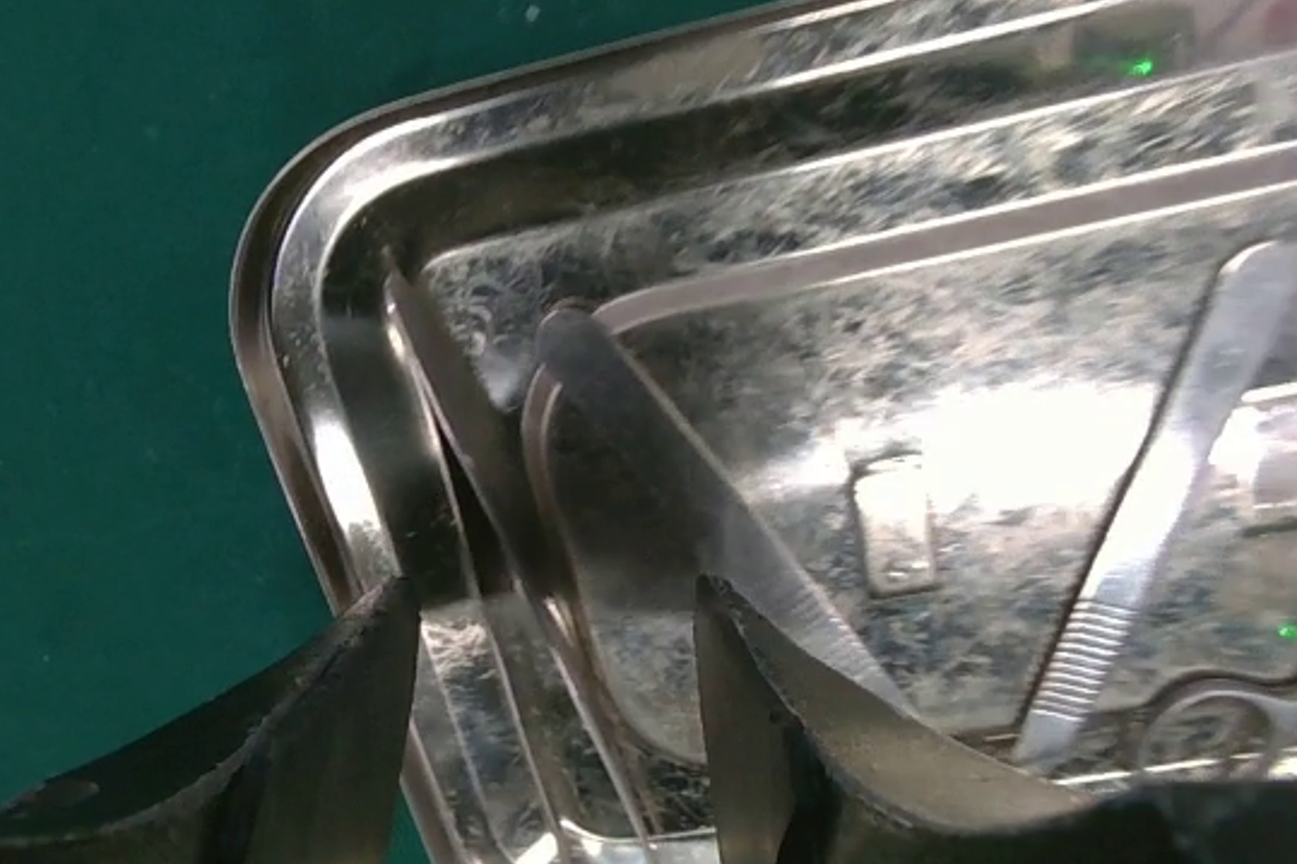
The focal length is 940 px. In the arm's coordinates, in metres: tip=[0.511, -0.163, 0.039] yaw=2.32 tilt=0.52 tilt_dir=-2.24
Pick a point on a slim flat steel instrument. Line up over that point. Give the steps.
Slim flat steel instrument: at (655, 499)
Spot straight below the gripper: (568, 548)
Error right in the picture ~ 0.015 m
Error up in the picture ~ 0.010 m
Picture right, in the arm's axes = (cos(yaw), sin(yaw)) = (cos(2.32), sin(2.32)) = (-0.681, 0.732)
Picture up, in the arm's axes = (-sin(yaw), cos(yaw)) = (-0.732, -0.681)
Move = error right * picture right + error up * picture up = 0.015 * (-0.681, 0.732) + 0.010 * (-0.732, -0.681) = (-0.018, 0.004) m
New position = tip + move = (0.511, -0.163) + (-0.018, 0.004) = (0.493, -0.159) m
Distance to move = sqrt((-0.018)**2 + 0.004**2) = 0.018 m
Lined up to begin with (within 0.02 m)? 0.018 < 0.02, so yes
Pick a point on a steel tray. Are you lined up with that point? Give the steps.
Steel tray: at (836, 90)
Spot straight below the gripper: (568, 548)
Error right in the picture ~ 0.038 m
Error up in the picture ~ 0.075 m
Picture right, in the arm's axes = (cos(yaw), sin(yaw)) = (cos(2.32), sin(2.32)) = (-0.681, 0.732)
Picture up, in the arm's axes = (-sin(yaw), cos(yaw)) = (-0.732, -0.681)
Move = error right * picture right + error up * picture up = 0.038 * (-0.681, 0.732) + 0.075 * (-0.732, -0.681) = (-0.081, -0.023) m
New position = tip + move = (0.511, -0.163) + (-0.081, -0.023) = (0.430, -0.186) m
Distance to move = sqrt((-0.081)**2 + (-0.023)**2) = 0.084 m
Lined up (within 0.02 m)? 0.084 >= 0.02, so no
